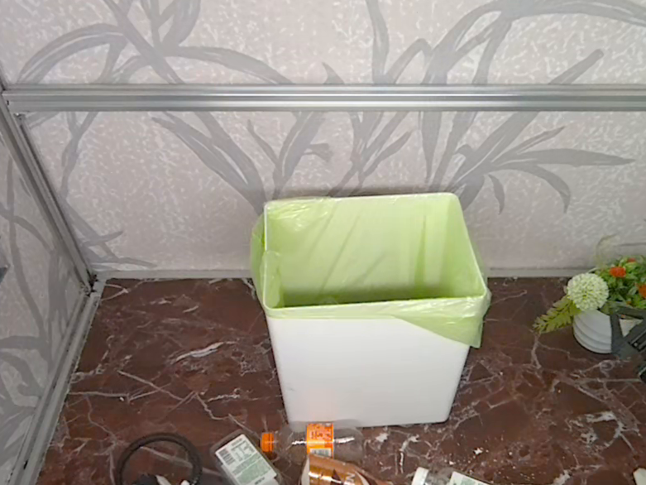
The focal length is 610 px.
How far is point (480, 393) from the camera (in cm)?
107.1
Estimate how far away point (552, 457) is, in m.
0.984
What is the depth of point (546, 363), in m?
1.109
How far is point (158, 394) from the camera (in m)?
1.063
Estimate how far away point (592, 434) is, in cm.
101.3
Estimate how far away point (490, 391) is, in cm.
106.7
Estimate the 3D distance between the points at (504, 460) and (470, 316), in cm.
31.4
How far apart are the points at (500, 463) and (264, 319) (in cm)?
45.8
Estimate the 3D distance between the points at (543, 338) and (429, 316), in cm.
44.8
